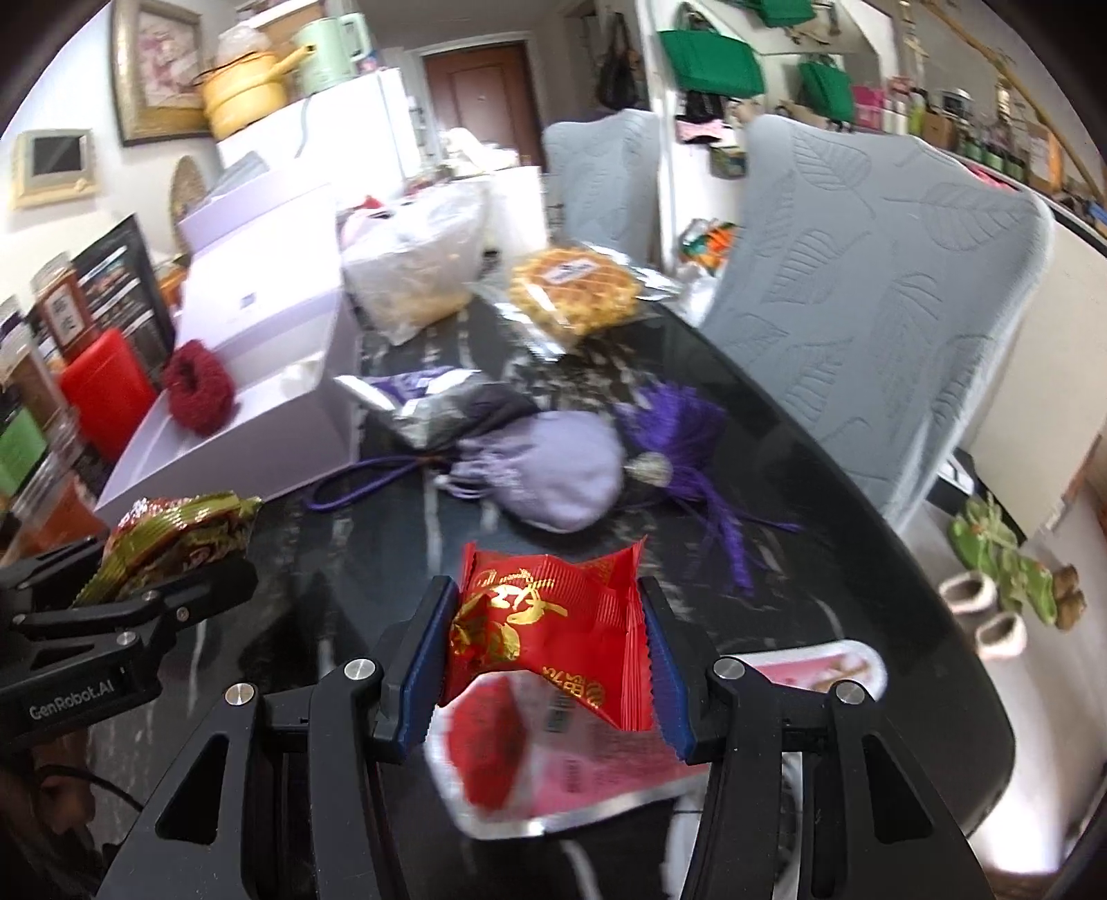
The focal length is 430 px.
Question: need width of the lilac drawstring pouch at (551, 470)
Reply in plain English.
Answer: Something like 7.3 centimeters.

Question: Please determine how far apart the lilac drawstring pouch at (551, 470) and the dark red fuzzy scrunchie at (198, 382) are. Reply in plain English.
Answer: Best guess: 35.9 centimeters.

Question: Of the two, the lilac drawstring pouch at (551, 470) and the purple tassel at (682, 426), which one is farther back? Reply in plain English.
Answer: Looks like the purple tassel.

